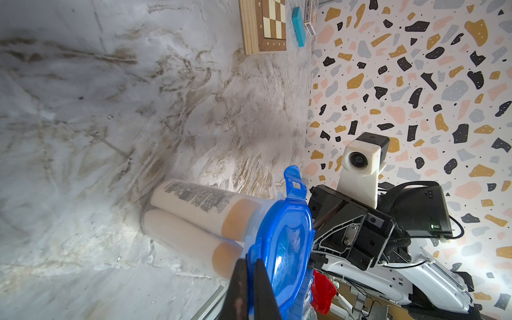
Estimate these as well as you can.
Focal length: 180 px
The lid near (283,243): still ahead of the fingertips after they advance 0.018 m in the direction they face?

yes

Should you shift left or right to be lined up with the lid near (283,243)? Use a full sentence.

To bring the tool in line with the lid near (283,243), nudge it right.

